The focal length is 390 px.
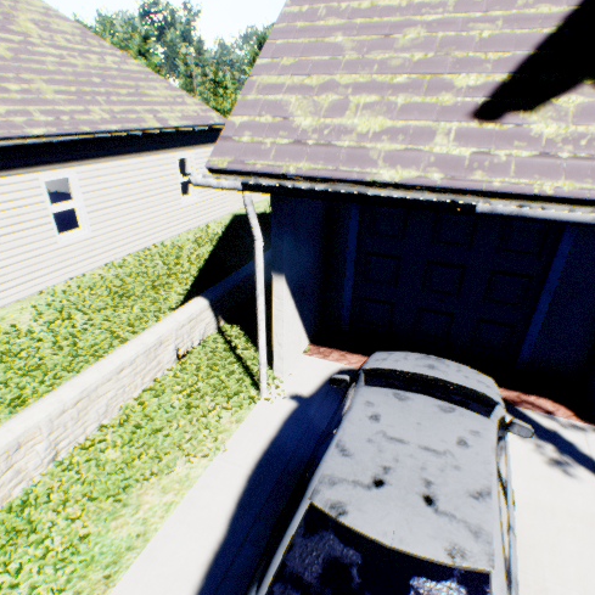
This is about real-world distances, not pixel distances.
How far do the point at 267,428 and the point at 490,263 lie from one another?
459 centimetres

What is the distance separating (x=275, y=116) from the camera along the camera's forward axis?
16.2 ft

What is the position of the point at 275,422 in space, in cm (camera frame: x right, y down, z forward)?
(-33, 189, 567)

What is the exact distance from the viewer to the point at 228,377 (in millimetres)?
6676

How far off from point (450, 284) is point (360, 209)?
6.86 feet

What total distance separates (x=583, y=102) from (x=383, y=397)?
11.3ft

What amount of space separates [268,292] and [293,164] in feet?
18.1

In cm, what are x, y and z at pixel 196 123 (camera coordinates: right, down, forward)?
(-348, -591, 1399)

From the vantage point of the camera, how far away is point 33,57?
1058 cm

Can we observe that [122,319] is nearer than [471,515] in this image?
No

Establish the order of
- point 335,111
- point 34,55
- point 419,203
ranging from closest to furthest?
point 419,203, point 335,111, point 34,55

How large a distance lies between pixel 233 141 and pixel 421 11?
112 inches

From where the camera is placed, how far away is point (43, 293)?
965 cm

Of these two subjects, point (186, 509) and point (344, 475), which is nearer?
point (344, 475)

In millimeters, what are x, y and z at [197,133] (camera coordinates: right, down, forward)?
(-3559, -5767, 14448)

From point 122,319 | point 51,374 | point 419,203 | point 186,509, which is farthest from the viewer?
point 122,319

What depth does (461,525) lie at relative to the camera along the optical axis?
260 centimetres

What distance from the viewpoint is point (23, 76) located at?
9.90 m

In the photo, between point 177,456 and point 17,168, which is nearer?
point 177,456

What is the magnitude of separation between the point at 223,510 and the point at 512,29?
6.36m

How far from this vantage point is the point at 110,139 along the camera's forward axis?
1056 cm

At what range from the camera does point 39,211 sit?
9471 millimetres

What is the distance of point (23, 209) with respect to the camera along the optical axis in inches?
359
